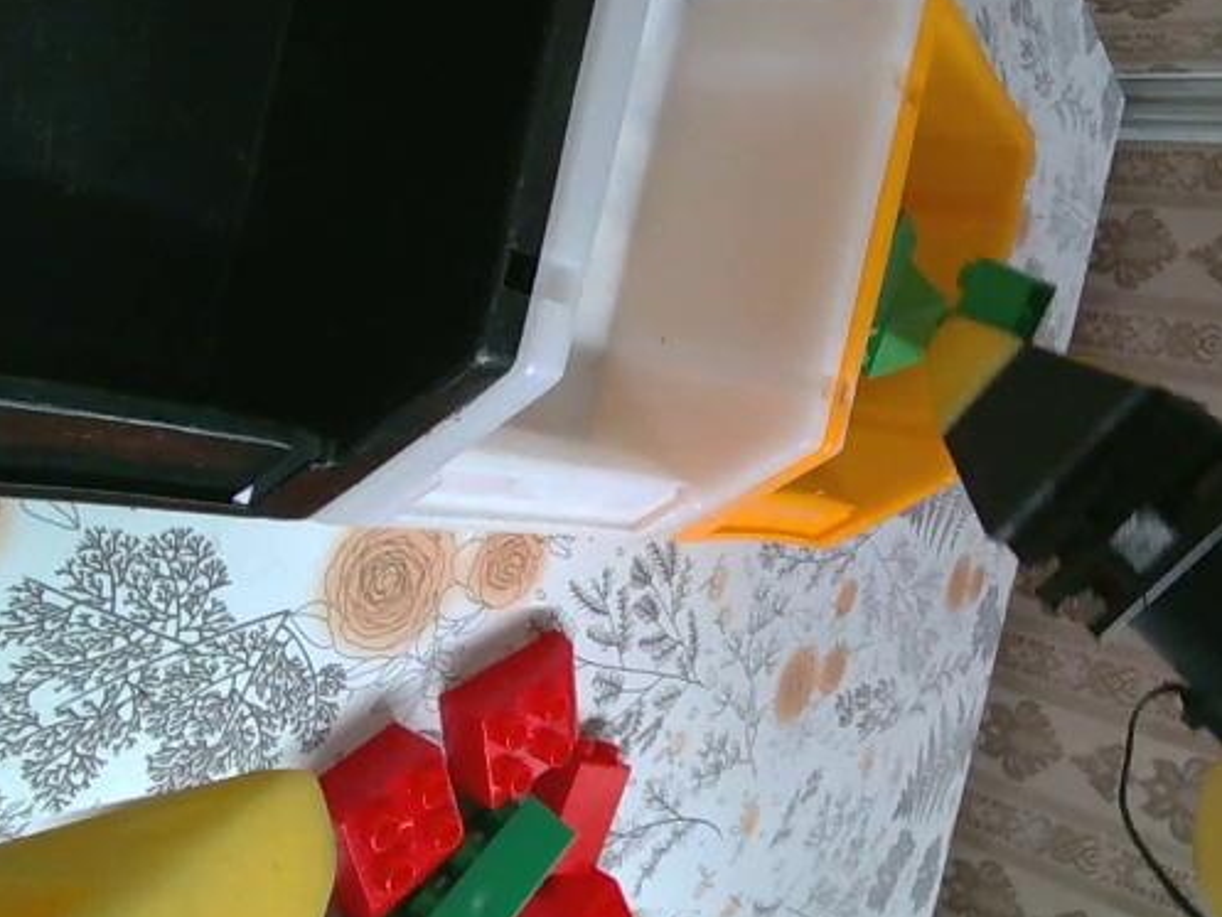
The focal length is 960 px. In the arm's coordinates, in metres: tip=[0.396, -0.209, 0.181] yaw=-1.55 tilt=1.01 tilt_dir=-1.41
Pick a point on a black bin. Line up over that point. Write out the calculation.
Black bin: at (249, 109)
Spot straight below the gripper: (23, 501)
Gap right in the picture ~ 0.056 m
Gap up in the picture ~ 0.069 m
Picture right, in the arm's axes = (cos(yaw), sin(yaw)) = (cos(-1.55), sin(-1.55)) = (0.021, -1.000)
Picture up, in the arm's axes = (-sin(yaw), cos(yaw)) = (1.000, 0.021)
Move = gap right * picture right + gap up * picture up = 0.056 * (0.021, -1.000) + 0.069 * (1.000, 0.021) = (0.070, -0.055) m
New position = tip + move = (0.396, -0.209) + (0.070, -0.055) = (0.466, -0.264) m
Length of the move = sqrt(0.070**2 + (-0.055)**2) = 0.089 m
Lined up to begin with (within 0.02 m)? 0.089 >= 0.02, so no
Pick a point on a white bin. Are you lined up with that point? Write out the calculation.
White bin: at (719, 185)
Spot straight below the gripper: (23, 501)
Gap right in the picture ~ 0.194 m
Gap up in the picture ~ 0.045 m
Picture right, in the arm's axes = (cos(yaw), sin(yaw)) = (cos(-1.55), sin(-1.55)) = (0.021, -1.000)
Picture up, in the arm's axes = (-sin(yaw), cos(yaw)) = (1.000, 0.021)
Move = gap right * picture right + gap up * picture up = 0.194 * (0.021, -1.000) + 0.045 * (1.000, 0.021) = (0.049, -0.193) m
New position = tip + move = (0.396, -0.209) + (0.049, -0.193) = (0.445, -0.402) m
Length of the move = sqrt(0.049**2 + (-0.193)**2) = 0.199 m
Lined up (within 0.02 m)? 0.199 >= 0.02, so no
